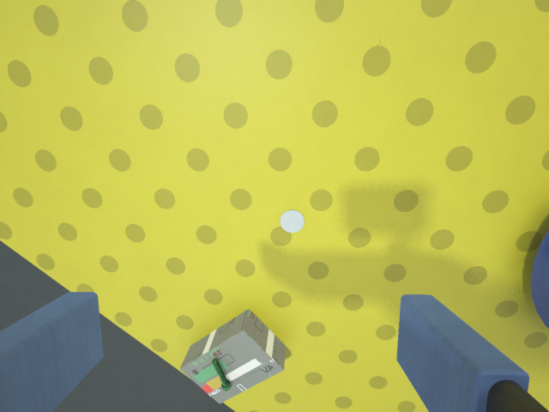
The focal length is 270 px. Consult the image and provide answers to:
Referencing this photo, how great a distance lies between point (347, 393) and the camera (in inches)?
12.37

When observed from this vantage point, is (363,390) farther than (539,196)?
Yes

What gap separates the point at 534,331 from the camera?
26.4cm

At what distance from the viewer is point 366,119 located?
21.2 centimetres

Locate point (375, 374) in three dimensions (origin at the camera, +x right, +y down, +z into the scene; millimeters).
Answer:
(114, 190, 301)

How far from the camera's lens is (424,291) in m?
0.26

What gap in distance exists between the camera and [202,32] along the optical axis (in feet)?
0.66

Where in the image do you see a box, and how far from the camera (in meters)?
[236,356], 0.267 meters

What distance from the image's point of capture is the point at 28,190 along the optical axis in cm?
26.0

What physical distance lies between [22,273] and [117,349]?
52.4cm

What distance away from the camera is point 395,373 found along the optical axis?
11.72 inches

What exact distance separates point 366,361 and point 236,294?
16.4cm

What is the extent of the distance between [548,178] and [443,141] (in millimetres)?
92

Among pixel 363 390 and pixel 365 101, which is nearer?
pixel 365 101

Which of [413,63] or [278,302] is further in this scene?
[278,302]

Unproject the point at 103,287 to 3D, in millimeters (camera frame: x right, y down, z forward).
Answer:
(-188, 90, 293)

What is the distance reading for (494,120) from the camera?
205 mm

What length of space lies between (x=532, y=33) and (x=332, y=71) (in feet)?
0.45

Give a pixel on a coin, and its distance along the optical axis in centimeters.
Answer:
[292,221], 24.5 centimeters

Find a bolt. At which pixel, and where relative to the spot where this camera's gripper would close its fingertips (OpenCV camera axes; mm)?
(221, 375), offset (-44, 130, 178)
